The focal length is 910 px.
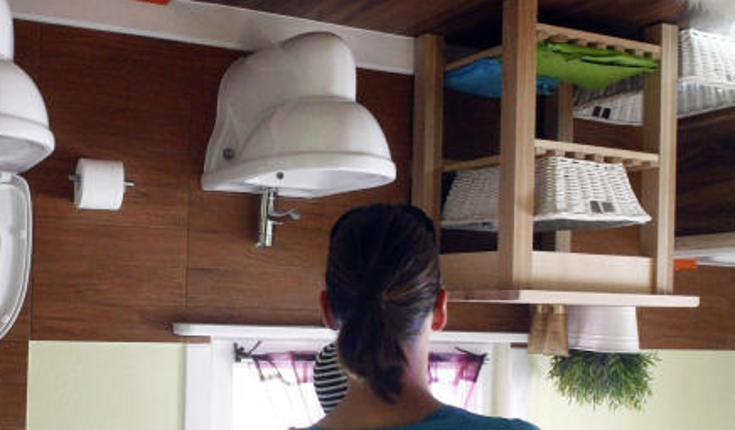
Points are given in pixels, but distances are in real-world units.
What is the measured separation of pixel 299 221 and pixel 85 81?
25.8 inches

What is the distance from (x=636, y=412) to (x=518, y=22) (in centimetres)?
140

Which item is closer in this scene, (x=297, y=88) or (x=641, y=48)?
(x=297, y=88)

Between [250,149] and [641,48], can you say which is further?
[641,48]

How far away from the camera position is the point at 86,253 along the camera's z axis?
2084 mm

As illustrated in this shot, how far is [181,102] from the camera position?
87.7 inches

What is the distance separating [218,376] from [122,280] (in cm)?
36

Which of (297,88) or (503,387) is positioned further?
(503,387)

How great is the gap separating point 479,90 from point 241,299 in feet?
2.86

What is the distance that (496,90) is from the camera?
2564 mm

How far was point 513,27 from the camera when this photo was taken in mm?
2253

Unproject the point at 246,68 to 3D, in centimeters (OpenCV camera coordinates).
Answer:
(-29, -35, 214)

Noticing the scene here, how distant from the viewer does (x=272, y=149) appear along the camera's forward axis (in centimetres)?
193

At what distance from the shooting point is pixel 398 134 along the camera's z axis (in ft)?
8.32

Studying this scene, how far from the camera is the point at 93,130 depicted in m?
2.11

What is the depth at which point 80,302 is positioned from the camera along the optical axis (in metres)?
2.07

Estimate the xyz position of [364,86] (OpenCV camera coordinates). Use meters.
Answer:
(-0.01, -0.34, 2.48)

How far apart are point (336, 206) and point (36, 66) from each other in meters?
0.85

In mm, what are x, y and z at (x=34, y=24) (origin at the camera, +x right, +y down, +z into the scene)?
(-775, -448, 2043)

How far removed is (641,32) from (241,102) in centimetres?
110

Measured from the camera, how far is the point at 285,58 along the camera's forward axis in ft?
6.70
